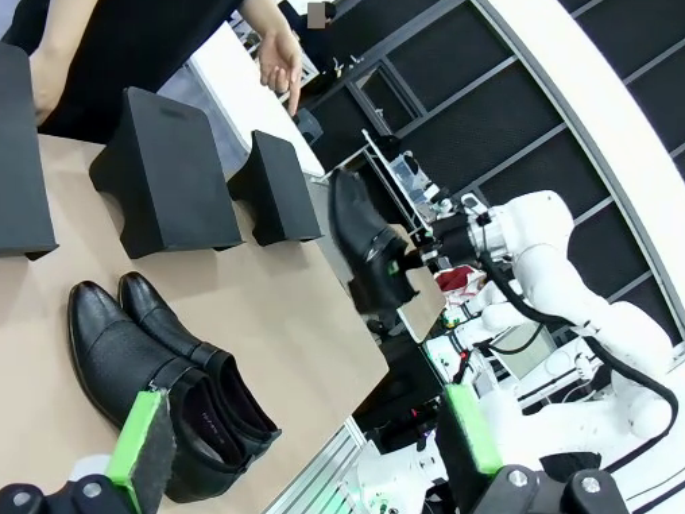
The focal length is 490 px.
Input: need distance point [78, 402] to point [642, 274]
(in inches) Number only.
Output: 171.7
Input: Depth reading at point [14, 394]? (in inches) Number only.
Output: 14.6
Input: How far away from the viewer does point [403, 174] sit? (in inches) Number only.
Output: 172.0
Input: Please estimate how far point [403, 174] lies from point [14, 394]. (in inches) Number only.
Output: 164.7
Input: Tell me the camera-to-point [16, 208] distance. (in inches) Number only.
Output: 15.9
